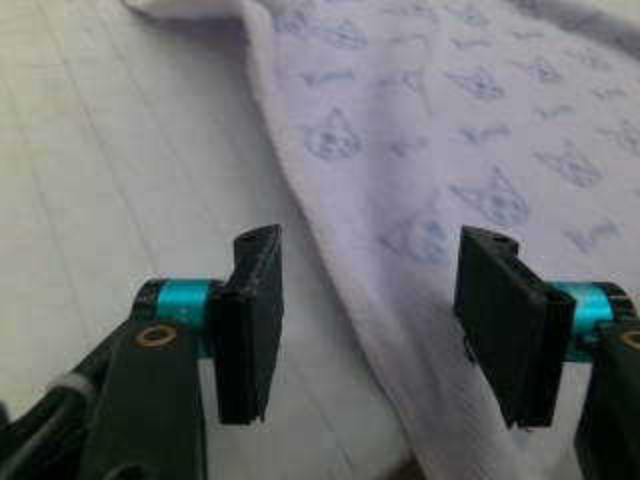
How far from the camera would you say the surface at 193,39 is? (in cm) The depth is 19.0 centimetres.
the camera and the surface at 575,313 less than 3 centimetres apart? No.
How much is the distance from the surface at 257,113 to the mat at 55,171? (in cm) That's roughly 7.2 centimetres.
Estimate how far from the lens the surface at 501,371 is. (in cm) It's about 8.0 centimetres away.
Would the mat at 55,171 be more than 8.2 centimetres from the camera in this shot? Yes.
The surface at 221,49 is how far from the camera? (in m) Estimated at 0.190 metres.
